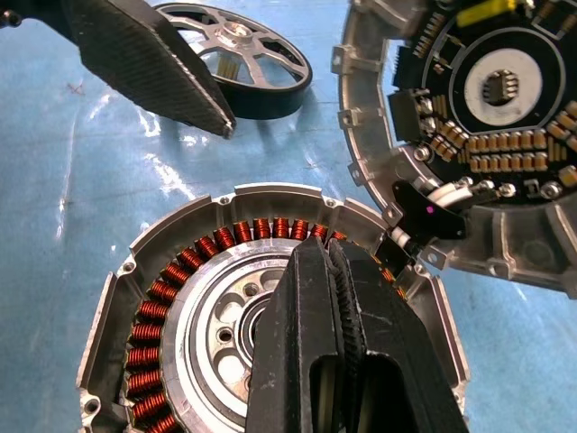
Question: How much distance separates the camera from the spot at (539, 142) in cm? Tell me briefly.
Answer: 7.3 cm from the camera.

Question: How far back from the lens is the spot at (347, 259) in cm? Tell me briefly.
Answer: I'd say 8.1 cm.

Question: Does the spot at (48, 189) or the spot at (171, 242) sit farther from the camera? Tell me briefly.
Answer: Farther: the spot at (48, 189)

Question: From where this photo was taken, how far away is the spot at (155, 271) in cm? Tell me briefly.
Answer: 10.3 cm, roughly.

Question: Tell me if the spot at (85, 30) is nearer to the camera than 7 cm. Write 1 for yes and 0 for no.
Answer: 0

